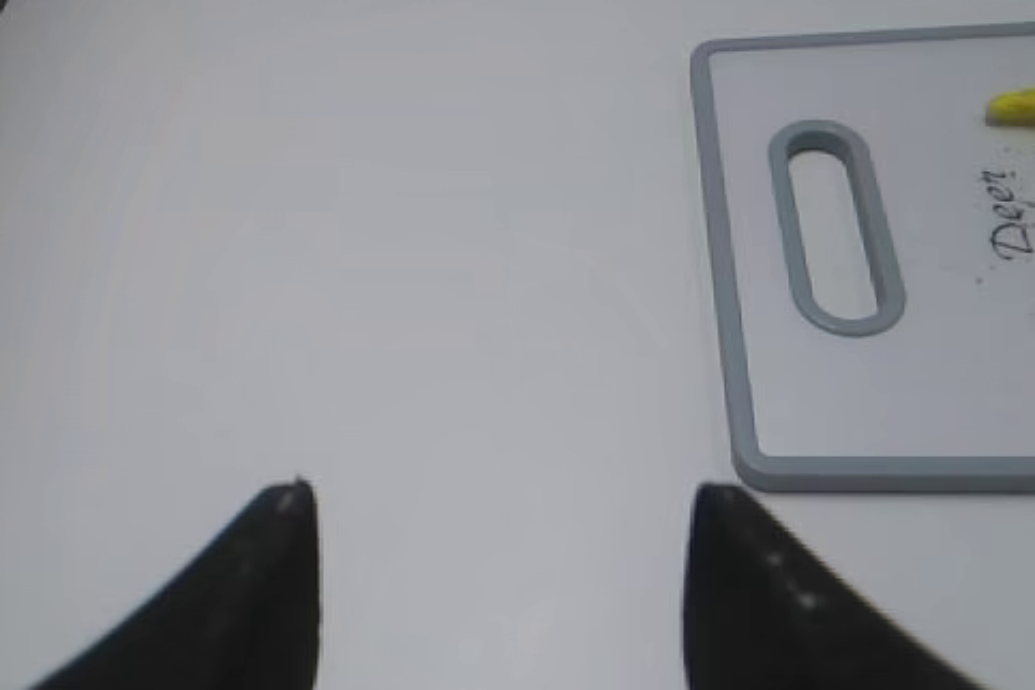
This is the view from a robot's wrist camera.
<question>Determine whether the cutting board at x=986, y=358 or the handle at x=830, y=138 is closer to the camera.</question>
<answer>The cutting board is closest.</answer>
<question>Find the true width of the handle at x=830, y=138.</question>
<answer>Just about 1.6 inches.</answer>
